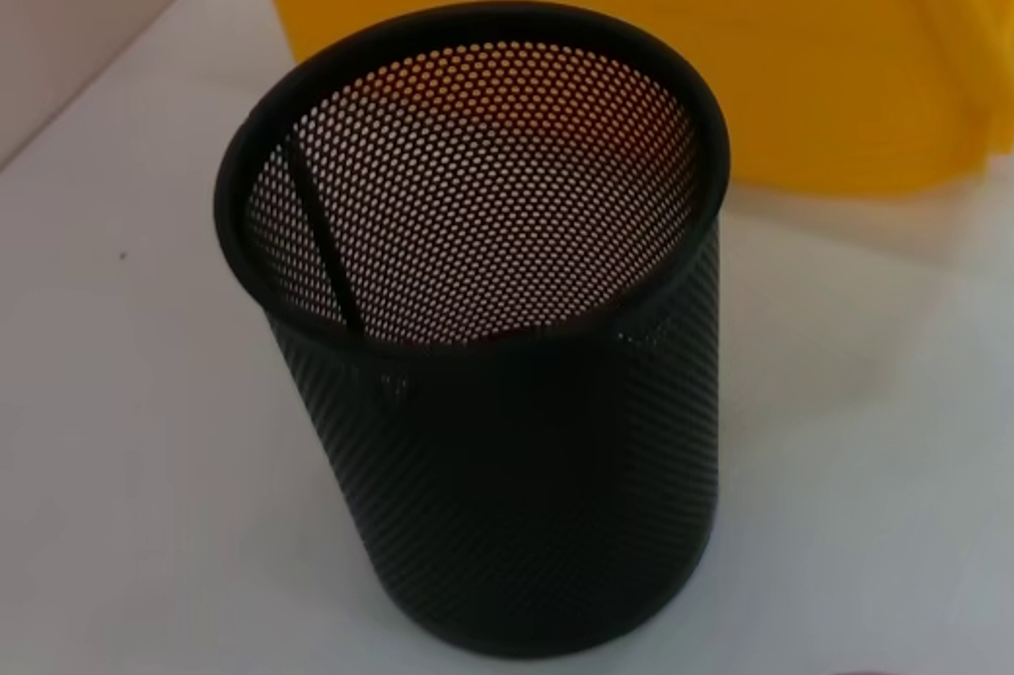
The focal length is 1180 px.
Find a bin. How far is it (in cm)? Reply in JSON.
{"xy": [470, 203], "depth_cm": 25.0}
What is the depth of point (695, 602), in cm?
24.4
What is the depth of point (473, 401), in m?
0.17
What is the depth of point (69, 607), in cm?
25.1
